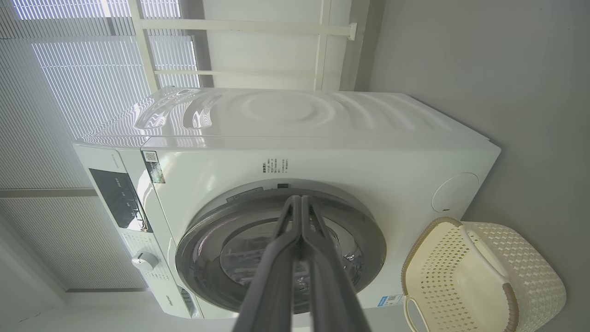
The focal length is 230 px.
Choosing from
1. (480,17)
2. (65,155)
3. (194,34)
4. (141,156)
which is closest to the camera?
(141,156)

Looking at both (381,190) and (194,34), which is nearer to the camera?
(381,190)

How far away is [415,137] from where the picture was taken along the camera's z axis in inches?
18.16

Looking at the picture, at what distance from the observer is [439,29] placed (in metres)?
0.66

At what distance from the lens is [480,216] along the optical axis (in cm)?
52.1

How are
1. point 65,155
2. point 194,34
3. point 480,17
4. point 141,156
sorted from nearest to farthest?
point 141,156, point 480,17, point 194,34, point 65,155

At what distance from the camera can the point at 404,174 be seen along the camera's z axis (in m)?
0.44

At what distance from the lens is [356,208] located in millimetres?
432

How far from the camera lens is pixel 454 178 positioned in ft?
1.49

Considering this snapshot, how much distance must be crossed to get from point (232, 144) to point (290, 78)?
0.95 meters

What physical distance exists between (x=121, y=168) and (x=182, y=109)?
0.690 feet

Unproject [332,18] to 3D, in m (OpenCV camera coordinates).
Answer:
(0.189, -0.823, 1.101)

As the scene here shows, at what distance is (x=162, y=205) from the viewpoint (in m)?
0.46

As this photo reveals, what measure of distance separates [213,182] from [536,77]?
0.64m

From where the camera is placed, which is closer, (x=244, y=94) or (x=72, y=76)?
(x=244, y=94)

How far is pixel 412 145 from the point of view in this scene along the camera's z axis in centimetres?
43.0

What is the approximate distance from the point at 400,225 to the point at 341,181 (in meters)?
0.19

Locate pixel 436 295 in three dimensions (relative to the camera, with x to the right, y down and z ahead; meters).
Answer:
(0.376, 0.292, 0.584)

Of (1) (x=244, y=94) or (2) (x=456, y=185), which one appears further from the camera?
(1) (x=244, y=94)

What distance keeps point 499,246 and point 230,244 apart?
1.703 ft

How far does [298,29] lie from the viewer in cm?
109.3

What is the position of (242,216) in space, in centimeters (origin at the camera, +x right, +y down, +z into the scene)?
(-9.5, 5.9, 41.7)

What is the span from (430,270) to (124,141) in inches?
28.55
